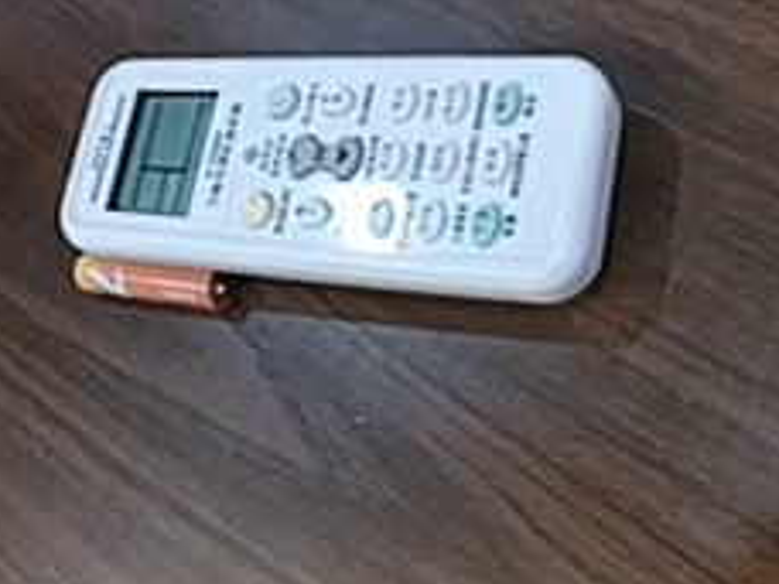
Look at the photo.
Which way does the orange battery at (158, 285) slide in the picture if it's pulled toward the remote, right or left?
A: right
B: left
A
Setting something down next to the remote but not between the remote and the orange battery at (158, 285), which side of the remote should it go, left or right?
A: right
B: left
A
Sorting the orange battery at (158, 285) and the remote by pixel row counted from the top, largest first, which ends up first in the list: the remote or the orange battery at (158, 285)?
A: the orange battery
B: the remote
A
